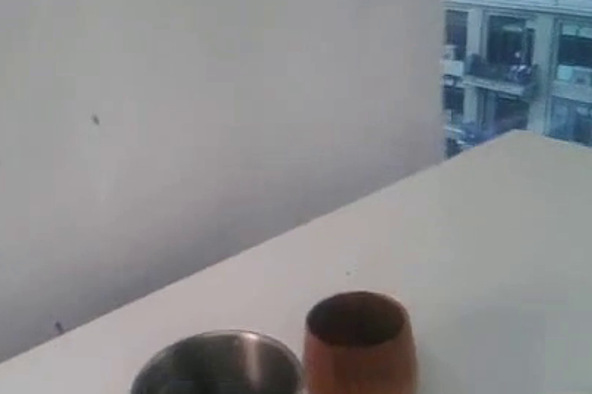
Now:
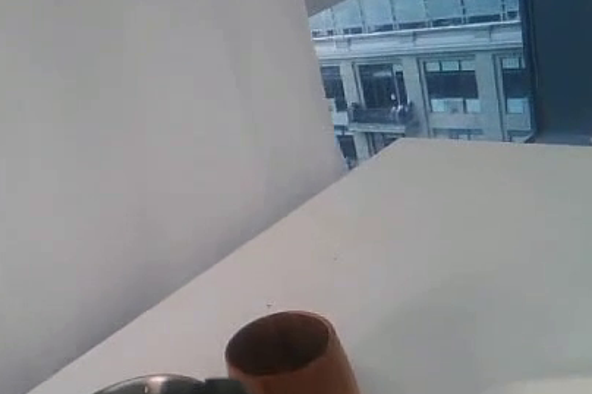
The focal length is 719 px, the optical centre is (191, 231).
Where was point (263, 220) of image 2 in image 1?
[358, 181]
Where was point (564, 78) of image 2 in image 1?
out of view
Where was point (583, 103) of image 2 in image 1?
out of view
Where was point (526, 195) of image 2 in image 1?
out of view
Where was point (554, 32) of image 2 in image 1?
out of view
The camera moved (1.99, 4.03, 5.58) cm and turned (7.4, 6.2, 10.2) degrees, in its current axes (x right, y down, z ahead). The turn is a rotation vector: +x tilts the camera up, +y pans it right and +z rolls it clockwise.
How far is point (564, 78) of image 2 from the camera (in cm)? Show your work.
Match in image 1: out of view, so can't triangulate
Depth ~ 198.6 cm
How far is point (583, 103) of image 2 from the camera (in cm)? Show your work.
Match in image 1: out of view, so can't triangulate
Depth ~ 198.6 cm
